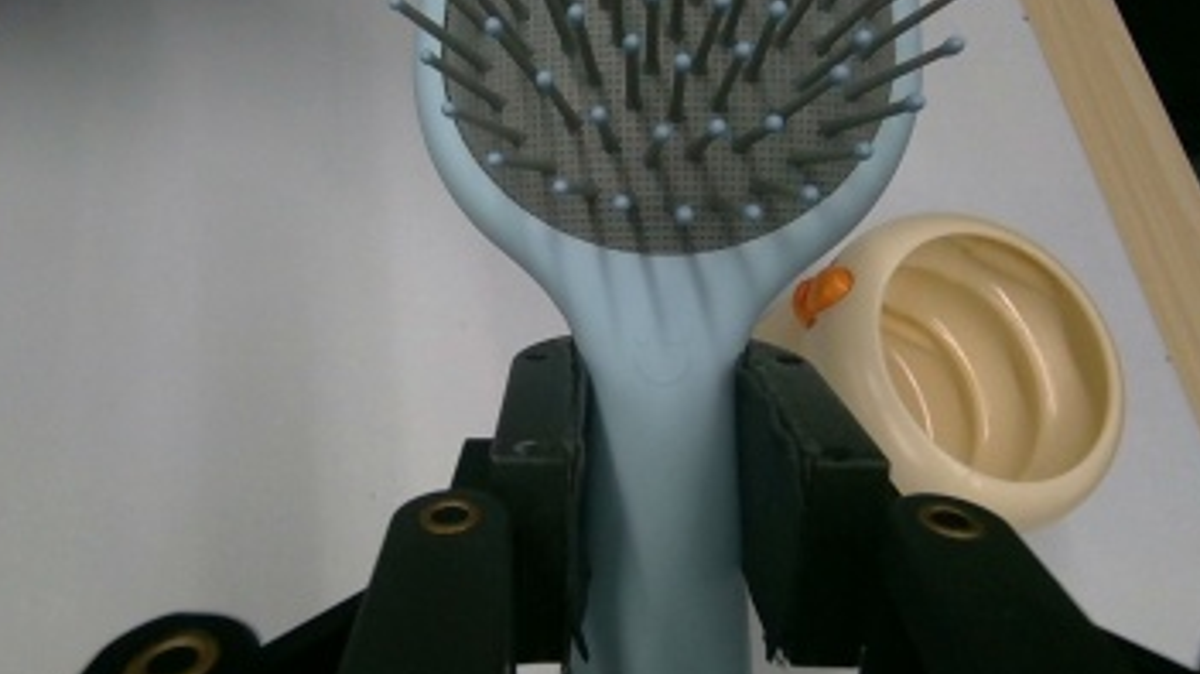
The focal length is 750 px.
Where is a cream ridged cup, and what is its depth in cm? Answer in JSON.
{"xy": [962, 350], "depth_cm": 27.4}
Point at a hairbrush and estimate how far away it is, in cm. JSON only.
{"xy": [668, 100], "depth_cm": 8.6}
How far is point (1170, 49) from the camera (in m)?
1.19
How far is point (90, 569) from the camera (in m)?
0.24
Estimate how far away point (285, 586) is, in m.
0.25
